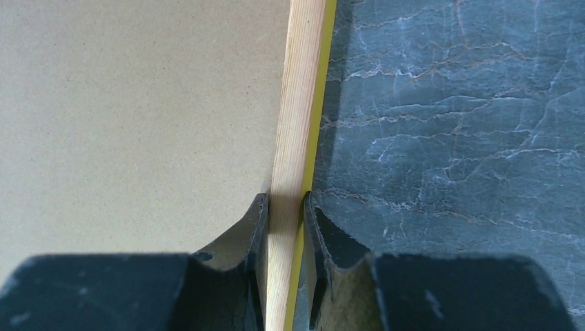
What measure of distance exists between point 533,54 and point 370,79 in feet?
0.20

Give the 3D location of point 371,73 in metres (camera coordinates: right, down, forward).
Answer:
(0.036, -0.042, 0.134)

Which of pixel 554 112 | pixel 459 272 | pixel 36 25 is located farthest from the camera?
pixel 36 25

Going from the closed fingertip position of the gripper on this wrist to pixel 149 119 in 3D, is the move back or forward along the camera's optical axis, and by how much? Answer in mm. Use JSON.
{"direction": "forward", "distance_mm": 20}

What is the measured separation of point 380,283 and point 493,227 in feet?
0.42

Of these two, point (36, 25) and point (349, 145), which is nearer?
point (349, 145)

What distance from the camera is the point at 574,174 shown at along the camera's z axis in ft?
0.39

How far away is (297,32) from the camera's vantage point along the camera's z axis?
0.13 m

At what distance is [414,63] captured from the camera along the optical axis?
0.13 meters

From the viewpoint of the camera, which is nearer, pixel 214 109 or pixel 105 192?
pixel 214 109

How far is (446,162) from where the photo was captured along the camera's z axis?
0.13 m

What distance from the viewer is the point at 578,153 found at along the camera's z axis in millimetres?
117

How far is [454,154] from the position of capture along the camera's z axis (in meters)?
0.13

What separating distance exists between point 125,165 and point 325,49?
136mm

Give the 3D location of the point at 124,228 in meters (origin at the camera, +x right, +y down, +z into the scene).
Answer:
(-0.107, 0.040, 0.191)

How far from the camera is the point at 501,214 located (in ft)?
0.42

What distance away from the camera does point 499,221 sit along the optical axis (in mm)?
130

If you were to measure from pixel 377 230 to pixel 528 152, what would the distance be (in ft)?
0.23

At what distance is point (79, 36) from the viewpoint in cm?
17.4

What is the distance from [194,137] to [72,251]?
5.38 inches

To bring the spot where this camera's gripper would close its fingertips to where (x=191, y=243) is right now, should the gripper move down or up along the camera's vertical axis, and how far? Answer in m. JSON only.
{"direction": "down", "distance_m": 0.029}

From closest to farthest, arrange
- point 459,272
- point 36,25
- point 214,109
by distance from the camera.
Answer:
point 459,272 → point 214,109 → point 36,25

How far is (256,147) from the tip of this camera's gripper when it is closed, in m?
0.03

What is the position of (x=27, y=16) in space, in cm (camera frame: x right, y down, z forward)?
(-16.2, -9.3, 18.3)

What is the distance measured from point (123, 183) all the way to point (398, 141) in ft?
0.53

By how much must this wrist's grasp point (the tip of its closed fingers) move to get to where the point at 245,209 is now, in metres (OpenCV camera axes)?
(-0.023, 0.007, 0.013)
